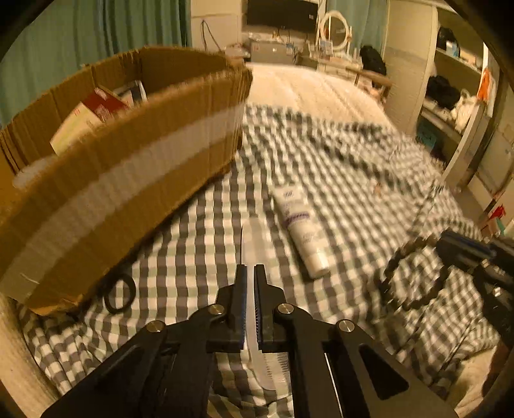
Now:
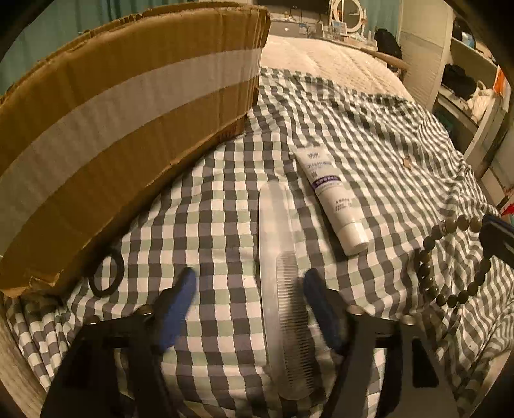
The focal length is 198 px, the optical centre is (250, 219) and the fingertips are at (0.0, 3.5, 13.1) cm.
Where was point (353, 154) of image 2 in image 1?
[325, 188]
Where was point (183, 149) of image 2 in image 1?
[180, 195]
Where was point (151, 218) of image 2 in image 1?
[156, 250]
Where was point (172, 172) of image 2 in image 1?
[172, 212]
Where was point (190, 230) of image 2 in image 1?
[189, 260]
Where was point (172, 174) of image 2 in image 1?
[171, 213]
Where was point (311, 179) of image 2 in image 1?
[284, 216]
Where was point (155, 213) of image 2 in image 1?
[158, 245]
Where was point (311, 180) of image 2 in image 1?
[285, 217]
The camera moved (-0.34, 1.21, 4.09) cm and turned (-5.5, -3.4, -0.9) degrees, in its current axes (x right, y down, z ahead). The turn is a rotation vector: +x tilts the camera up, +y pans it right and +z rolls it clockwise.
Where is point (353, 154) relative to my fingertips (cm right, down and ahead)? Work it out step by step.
In image 1: (325, 188)
Lens distortion: too large to triangulate
Depth ≈ 20.0 cm
Right of the camera ≈ 12.1 cm
Down from the camera ≈ -7.7 cm
From the fingertips = (right, down, depth) - fingertips = (12.1, -7.7, 20.0) - (0.0, 3.5, 13.1) = (12.1, -11.2, 6.9) cm
Between the fingers? no
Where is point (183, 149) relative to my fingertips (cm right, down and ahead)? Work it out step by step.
In image 1: (180, 195)
Lens distortion: too large to triangulate
Depth ≈ 13.6 cm
Right of the camera ≈ -5.0 cm
Down from the camera ≈ -5.3 cm
From the fingertips = (right, down, depth) - fingertips = (-5.0, -5.3, 13.6) - (0.0, 3.5, 13.1) = (-5.0, -8.8, 0.5) cm
Between the fingers? no
